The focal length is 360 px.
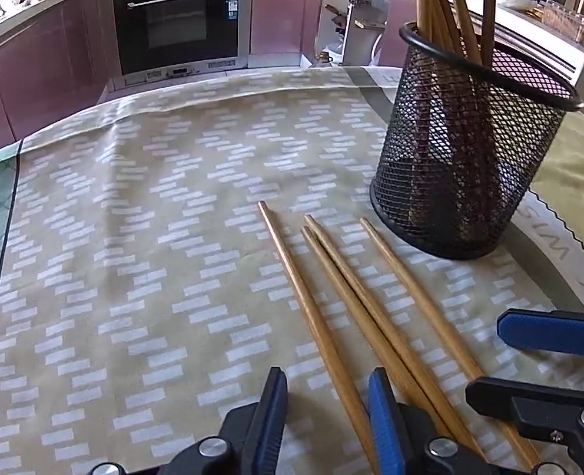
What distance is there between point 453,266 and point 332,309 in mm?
67

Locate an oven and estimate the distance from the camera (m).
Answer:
[176,23], 1.844 m

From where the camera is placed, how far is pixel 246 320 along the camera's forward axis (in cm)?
14.1

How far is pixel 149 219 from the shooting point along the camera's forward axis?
178 millimetres

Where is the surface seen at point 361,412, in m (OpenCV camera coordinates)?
(0.024, 0.061, 0.115)

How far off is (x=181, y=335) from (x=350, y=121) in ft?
0.628

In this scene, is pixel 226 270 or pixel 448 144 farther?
pixel 226 270

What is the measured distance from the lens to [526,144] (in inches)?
4.82

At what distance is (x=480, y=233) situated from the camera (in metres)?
0.161

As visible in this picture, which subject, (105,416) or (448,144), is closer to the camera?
(105,416)

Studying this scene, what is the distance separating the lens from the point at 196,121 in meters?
0.239

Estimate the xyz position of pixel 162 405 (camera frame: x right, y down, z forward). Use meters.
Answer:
(-0.048, 0.058, 0.115)

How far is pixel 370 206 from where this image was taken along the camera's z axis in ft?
0.632

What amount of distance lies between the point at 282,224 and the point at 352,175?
5.8 centimetres

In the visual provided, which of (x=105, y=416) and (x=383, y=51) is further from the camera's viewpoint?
(x=383, y=51)

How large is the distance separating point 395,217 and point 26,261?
196 mm

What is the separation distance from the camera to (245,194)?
0.193 meters

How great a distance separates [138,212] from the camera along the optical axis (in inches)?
7.15

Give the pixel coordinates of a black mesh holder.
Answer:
(471, 154)

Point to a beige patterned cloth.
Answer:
(134, 271)
